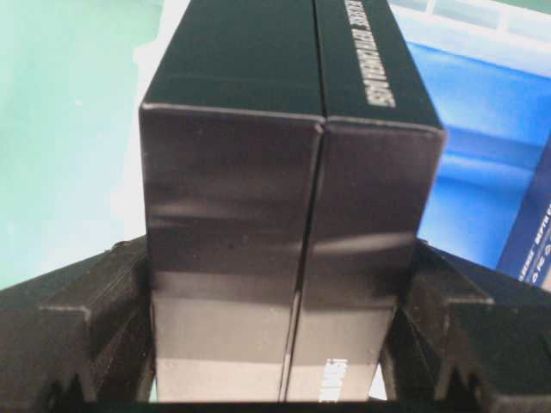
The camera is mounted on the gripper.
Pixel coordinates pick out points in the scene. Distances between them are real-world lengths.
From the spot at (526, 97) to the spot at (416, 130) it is 0.297 m.
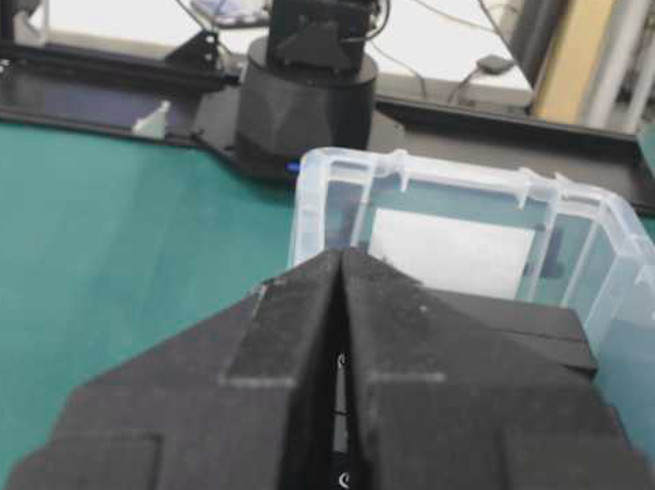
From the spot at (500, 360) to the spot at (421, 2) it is 1.342 m.
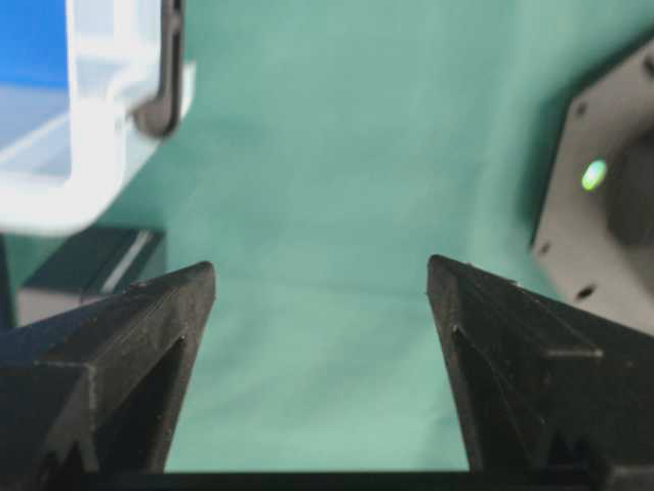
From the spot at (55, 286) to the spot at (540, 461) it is 0.283 m.
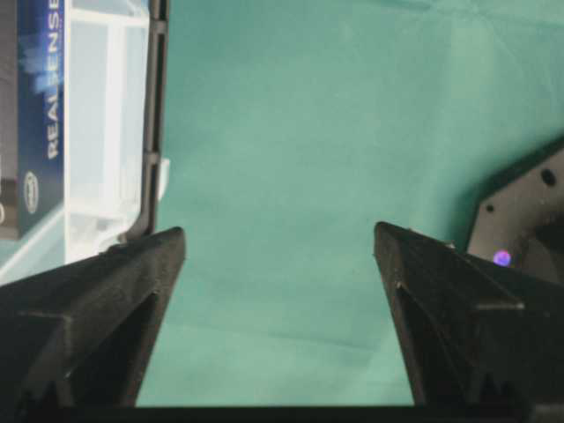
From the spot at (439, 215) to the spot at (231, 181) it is 0.143 m.
